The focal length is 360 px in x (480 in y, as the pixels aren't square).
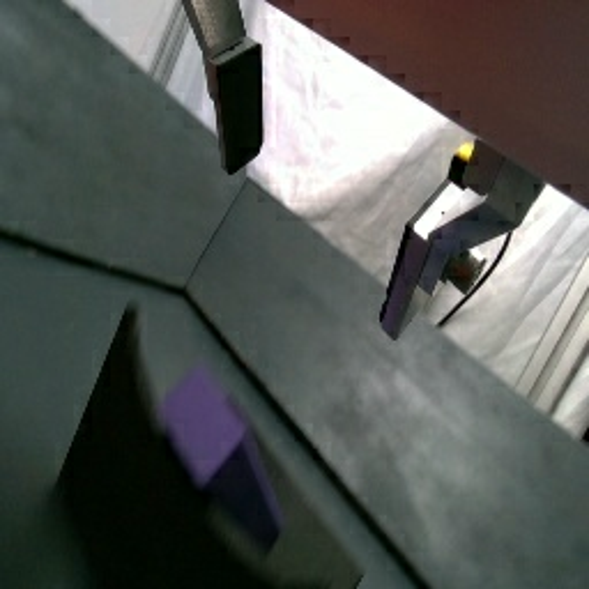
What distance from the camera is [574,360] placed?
1.363ft

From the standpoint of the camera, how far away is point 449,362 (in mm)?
405

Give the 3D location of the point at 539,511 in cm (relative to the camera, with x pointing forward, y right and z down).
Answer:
(31.7, 22.4, 14.3)

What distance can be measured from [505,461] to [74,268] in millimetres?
439

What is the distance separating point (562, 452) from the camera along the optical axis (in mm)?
348

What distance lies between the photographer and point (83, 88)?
37.7cm

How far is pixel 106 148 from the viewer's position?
1.284 feet

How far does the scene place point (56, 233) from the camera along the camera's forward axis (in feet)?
1.10

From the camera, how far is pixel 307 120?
2.197 feet

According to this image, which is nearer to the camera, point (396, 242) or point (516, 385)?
point (516, 385)

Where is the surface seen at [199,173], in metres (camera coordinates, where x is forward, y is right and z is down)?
(0.514, -0.126, -0.132)

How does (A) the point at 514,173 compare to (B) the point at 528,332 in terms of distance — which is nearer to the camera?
(A) the point at 514,173

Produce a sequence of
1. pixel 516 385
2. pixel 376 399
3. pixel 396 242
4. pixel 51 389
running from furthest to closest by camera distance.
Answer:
pixel 396 242 → pixel 516 385 → pixel 376 399 → pixel 51 389

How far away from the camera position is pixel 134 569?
140mm

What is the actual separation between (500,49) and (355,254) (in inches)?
20.46

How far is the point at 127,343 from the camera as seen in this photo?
158 mm

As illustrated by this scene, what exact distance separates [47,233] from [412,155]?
1.613 ft

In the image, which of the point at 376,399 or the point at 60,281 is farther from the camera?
the point at 376,399

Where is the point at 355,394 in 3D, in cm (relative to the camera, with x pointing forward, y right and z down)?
(38.0, 7.2, 7.7)

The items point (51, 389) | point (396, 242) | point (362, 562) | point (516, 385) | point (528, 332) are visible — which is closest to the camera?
point (51, 389)

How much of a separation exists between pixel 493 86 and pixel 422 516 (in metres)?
0.30

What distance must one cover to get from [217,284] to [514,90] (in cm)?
41.6

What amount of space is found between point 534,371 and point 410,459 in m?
0.21
